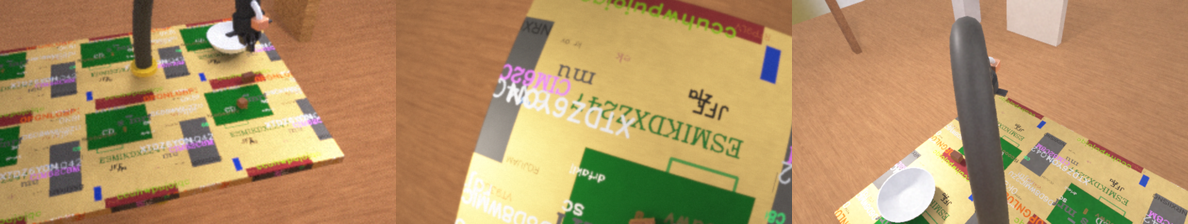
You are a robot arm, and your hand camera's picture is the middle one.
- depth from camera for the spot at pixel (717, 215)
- 27.4 centimeters
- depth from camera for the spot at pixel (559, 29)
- 35.0 centimeters
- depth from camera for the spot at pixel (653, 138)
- 30.2 centimeters
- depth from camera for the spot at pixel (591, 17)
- 34.6 centimeters
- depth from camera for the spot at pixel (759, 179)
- 27.2 centimeters
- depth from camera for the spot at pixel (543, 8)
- 36.2 centimeters
